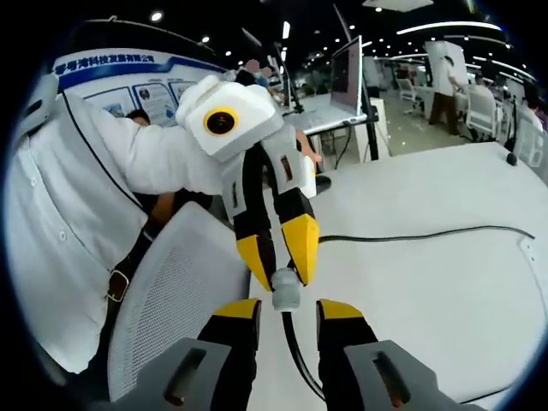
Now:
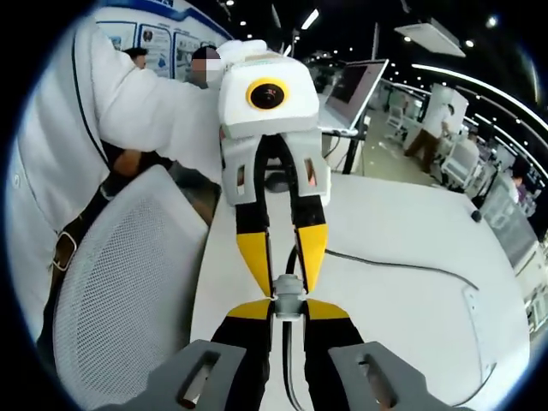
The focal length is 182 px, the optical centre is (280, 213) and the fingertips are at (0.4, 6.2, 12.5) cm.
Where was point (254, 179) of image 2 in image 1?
[244, 191]
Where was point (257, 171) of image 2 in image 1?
[248, 183]
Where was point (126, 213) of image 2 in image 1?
[169, 247]
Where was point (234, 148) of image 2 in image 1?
[226, 170]
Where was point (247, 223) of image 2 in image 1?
[243, 230]
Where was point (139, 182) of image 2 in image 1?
[176, 220]
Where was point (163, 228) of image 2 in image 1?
[206, 253]
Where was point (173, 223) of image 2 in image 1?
[215, 247]
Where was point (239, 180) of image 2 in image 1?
[233, 195]
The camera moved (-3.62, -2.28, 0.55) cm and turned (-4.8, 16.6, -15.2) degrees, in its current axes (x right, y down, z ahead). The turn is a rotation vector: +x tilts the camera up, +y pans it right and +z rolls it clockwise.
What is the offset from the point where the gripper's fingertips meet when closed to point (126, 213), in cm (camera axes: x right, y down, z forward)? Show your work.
Match in image 1: (169, 247)
Lens distortion: too large to triangulate
Depth by eye ≈ 18.7 cm
Right of the camera ≈ -21.8 cm
Down from the camera ≈ 0.0 cm
From the fingertips = (right, down, depth) - fingertips = (-21.8, 0.0, 18.7) - (0.4, 6.2, 12.5) = (-22.2, -6.2, 6.2) cm
Is that point where the fingertips would close? no
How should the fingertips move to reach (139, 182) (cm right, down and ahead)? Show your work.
Match in image 1: (176, 220)
Lens distortion: too large to triangulate
Depth by eye ≈ 20.9 cm
Right of the camera ≈ -21.1 cm
Down from the camera ≈ -4.6 cm
From the fingertips = (right, down, depth) - fingertips = (-21.1, -4.6, 20.9) - (0.4, 6.2, 12.5) = (-21.5, -10.8, 8.4) cm
Is that point where the fingertips would close? no
